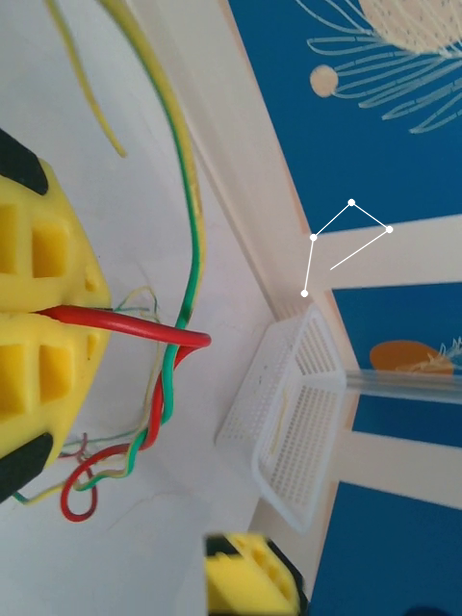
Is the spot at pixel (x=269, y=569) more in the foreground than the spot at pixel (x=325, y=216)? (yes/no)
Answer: Yes
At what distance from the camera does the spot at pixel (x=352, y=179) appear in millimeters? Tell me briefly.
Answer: Roughly 558 mm from the viewpoint.
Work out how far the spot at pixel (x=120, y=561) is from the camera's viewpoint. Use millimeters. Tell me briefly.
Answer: Looks like 459 mm.
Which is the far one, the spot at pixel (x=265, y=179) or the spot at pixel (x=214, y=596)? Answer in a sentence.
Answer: That's the spot at pixel (x=265, y=179).
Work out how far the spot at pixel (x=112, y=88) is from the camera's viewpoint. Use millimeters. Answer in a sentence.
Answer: It's roughly 471 mm from the lens.
